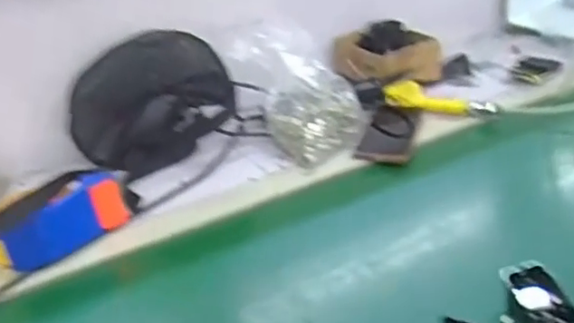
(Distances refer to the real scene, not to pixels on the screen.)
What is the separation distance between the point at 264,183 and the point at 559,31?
0.70m

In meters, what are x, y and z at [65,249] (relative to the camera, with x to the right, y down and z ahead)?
(-0.249, 0.098, 0.675)

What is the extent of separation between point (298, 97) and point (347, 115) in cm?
8.0

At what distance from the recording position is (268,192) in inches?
31.05

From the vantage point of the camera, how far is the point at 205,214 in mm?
758

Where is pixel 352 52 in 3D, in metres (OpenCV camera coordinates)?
(0.118, -0.197, 1.081)

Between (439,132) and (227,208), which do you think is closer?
(227,208)

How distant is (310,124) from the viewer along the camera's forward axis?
85.1 centimetres

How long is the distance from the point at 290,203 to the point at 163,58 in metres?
0.28

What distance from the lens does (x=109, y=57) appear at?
845mm

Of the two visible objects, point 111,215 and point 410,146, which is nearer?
point 111,215

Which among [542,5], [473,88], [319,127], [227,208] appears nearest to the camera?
[227,208]

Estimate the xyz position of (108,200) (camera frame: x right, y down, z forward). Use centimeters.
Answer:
(-21.1, 4.7, 70.9)

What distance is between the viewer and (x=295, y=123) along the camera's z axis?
2.786 ft

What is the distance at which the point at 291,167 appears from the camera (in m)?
0.84

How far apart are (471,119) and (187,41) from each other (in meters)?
0.43

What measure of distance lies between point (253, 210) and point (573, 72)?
72.4cm

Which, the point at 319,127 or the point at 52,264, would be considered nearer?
the point at 52,264

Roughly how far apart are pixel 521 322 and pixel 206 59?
53.1 centimetres

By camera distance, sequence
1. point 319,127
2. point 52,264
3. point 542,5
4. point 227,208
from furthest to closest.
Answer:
point 542,5 → point 319,127 → point 227,208 → point 52,264

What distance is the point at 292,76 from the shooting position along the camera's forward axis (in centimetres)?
89.6

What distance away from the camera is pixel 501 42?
4.096 feet

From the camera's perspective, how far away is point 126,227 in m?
0.72
